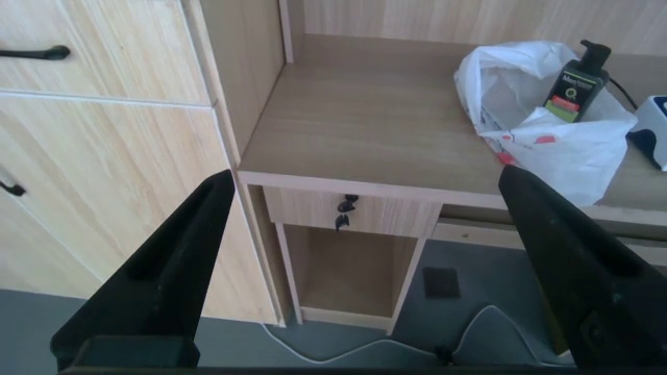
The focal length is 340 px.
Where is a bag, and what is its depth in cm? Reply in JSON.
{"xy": [573, 152], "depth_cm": 45.5}
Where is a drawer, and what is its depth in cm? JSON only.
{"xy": [130, 60], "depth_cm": 39.9}
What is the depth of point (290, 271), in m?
0.81
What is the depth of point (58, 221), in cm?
68.9
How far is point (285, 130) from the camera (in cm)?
58.2
